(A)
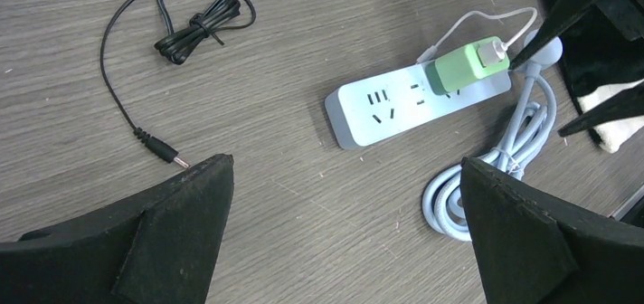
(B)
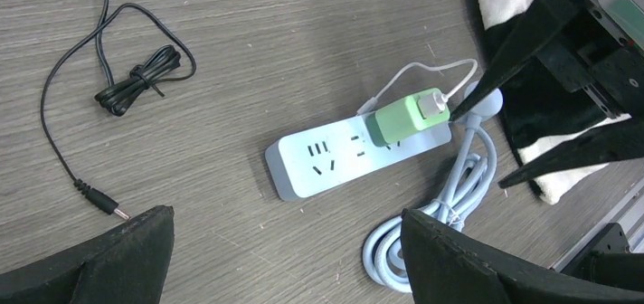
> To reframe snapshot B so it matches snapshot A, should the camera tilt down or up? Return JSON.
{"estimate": "down"}
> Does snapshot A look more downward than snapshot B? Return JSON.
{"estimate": "yes"}
